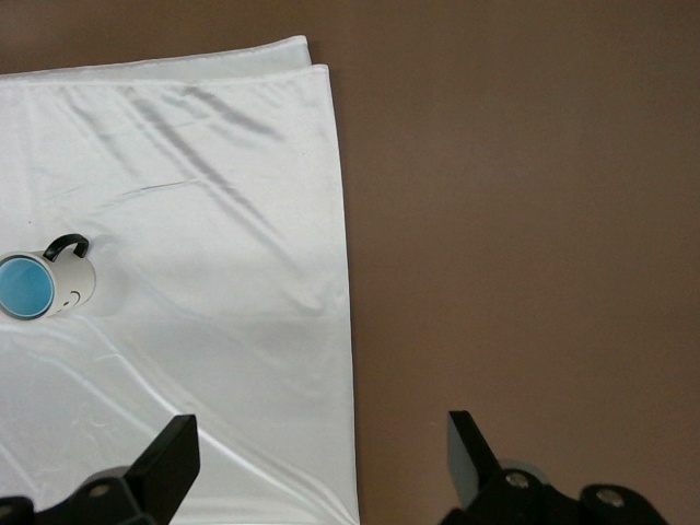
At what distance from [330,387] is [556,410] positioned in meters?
0.310

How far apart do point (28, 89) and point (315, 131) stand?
0.391 m

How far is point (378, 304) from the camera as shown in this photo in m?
0.576

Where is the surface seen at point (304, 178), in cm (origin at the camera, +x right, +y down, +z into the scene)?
(-6.3, -11.2, 55.7)

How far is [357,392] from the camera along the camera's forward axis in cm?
59.9

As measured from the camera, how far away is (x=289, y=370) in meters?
0.581

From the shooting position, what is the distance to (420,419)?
23.26 inches

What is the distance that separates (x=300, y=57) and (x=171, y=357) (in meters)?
0.442

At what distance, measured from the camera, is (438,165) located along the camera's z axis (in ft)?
1.799

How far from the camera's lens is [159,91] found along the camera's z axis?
56.2 cm

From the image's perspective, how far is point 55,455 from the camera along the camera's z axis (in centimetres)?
61.5

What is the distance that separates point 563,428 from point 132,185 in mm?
676

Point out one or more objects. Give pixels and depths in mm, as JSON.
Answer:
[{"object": "mug", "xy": [77, 283], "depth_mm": 551}, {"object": "blue cup", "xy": [25, 288], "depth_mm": 503}]

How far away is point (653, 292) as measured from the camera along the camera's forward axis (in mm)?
547

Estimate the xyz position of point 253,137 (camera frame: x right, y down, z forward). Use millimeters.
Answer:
(-131, -168, 558)
